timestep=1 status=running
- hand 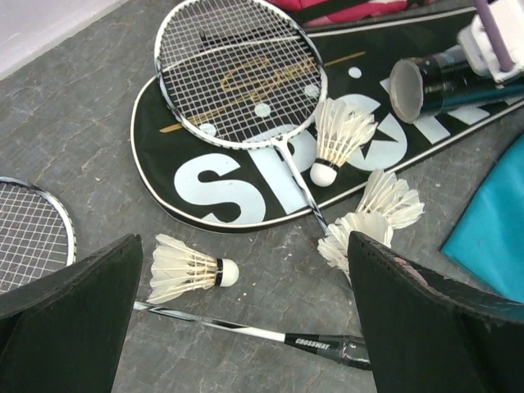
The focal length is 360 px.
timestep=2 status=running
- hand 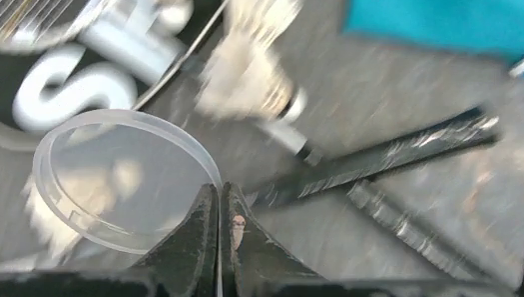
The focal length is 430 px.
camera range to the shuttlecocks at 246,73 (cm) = 32.5
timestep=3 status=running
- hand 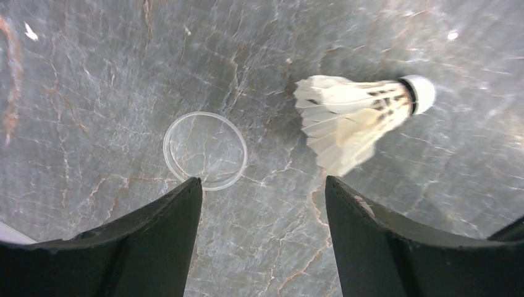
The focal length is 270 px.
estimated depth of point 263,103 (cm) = 19.7
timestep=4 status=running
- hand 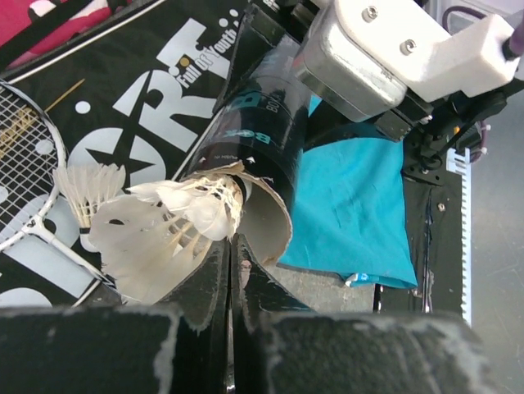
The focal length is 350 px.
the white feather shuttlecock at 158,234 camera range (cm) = 14.3
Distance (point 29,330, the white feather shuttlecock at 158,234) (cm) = 11.4
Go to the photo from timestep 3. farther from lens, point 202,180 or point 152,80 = point 202,180
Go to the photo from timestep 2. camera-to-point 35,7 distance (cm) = 36.8
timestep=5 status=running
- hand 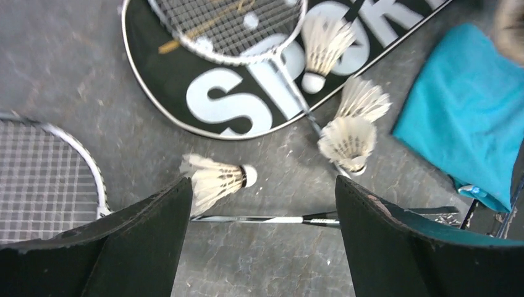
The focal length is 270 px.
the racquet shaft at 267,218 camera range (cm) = 30.1
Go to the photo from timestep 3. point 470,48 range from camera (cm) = 17.3
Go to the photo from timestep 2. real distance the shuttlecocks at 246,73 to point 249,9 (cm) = 4.9
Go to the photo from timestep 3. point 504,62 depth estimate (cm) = 17.5
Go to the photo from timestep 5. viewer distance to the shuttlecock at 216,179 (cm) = 27.3
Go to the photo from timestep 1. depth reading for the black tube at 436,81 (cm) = 35.5
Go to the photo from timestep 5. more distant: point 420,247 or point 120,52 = point 120,52
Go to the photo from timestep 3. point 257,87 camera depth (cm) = 19.2
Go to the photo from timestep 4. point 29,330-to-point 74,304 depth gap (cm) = 28.6
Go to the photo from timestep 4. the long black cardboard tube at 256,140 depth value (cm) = 19.1
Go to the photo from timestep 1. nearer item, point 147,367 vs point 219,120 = point 147,367
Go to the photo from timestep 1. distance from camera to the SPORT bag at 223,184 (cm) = 37.0
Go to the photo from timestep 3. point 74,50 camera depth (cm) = 19.1
